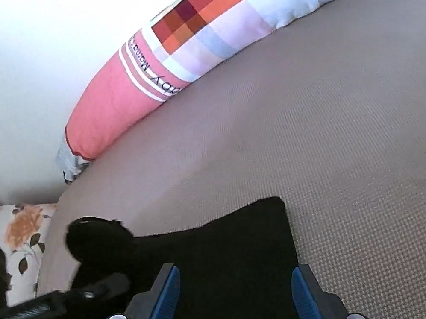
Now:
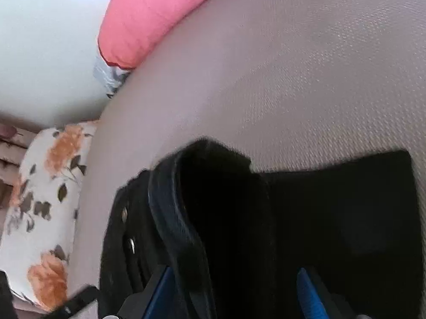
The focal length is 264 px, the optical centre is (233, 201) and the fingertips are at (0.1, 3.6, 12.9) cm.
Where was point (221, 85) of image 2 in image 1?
[173, 176]
